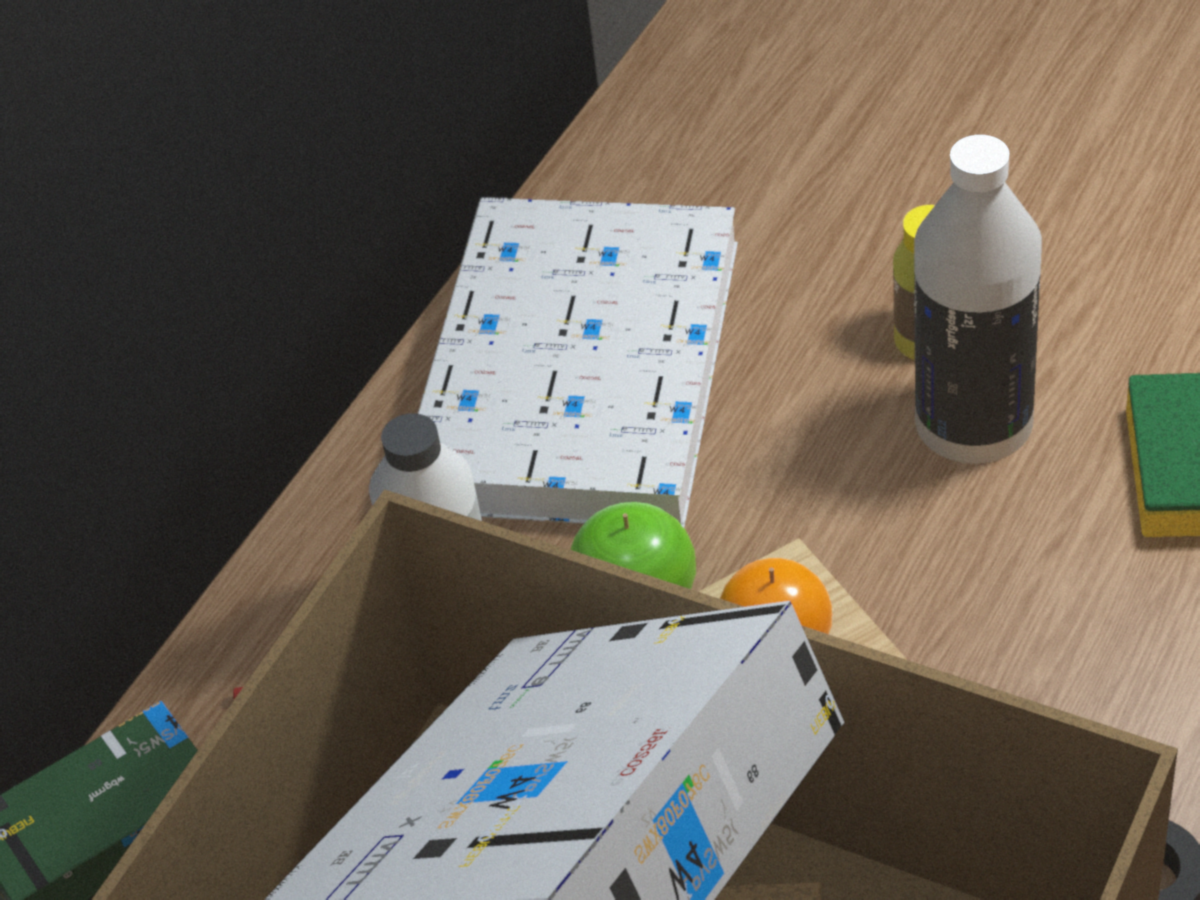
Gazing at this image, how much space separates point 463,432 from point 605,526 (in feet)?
0.466

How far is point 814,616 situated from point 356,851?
0.343m

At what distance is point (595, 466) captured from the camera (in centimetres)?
139.4

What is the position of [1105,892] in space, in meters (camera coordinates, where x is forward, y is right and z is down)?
(1.016, 0.209, 0.183)

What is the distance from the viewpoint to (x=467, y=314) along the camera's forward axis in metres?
1.488

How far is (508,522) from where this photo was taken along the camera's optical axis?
4.633 feet

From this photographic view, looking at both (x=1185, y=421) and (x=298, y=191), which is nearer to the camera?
(x=1185, y=421)

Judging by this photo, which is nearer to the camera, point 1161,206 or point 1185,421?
point 1185,421

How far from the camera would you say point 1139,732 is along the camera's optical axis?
1.273 meters

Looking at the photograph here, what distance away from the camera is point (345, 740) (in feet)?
4.044

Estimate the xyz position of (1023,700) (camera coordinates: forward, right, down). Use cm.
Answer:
(108.4, 18.7, 11.1)

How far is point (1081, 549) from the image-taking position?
1358 mm

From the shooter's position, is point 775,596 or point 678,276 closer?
point 775,596

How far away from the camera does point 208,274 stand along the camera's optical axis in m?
1.767

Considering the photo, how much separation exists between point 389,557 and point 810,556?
26.9cm

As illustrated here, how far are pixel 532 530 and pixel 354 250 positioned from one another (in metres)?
0.596

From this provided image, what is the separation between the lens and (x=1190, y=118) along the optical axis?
1.588 meters
